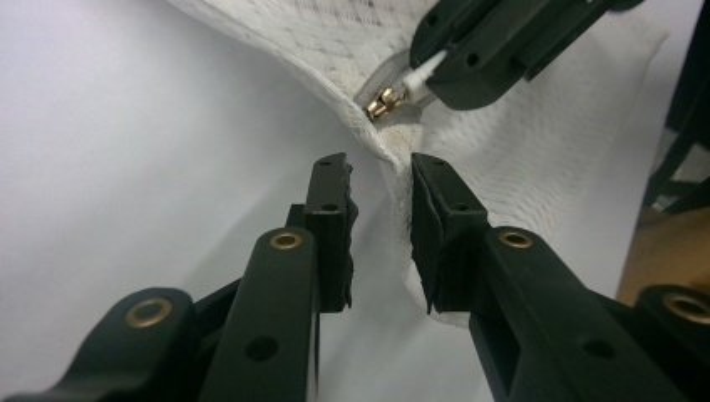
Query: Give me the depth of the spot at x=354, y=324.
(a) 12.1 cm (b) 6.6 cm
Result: a
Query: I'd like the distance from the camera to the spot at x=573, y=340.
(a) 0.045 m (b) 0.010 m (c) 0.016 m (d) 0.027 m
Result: a
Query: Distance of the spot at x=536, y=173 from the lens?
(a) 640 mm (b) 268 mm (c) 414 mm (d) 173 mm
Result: d
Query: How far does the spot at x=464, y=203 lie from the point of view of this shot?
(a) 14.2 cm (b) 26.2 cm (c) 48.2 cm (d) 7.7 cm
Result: d
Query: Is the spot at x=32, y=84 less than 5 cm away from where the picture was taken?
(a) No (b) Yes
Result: a
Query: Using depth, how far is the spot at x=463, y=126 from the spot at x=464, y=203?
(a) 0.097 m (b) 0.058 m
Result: a
